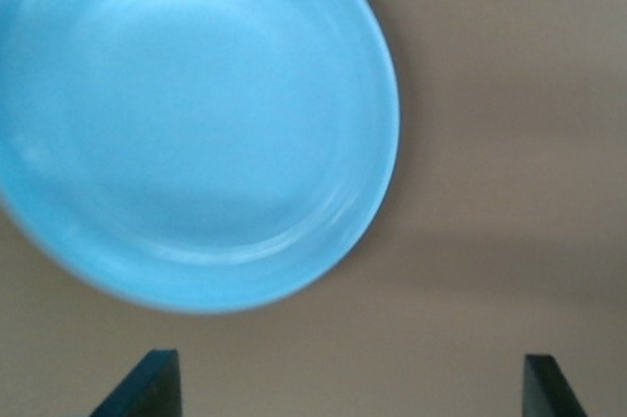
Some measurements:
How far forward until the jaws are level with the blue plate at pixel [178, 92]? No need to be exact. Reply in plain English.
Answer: Roughly 127 mm ahead of the tips.
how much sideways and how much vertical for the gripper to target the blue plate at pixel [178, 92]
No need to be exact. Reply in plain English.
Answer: Adjust 92 mm to the left and 76 mm up.
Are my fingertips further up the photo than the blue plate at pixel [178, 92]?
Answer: No.
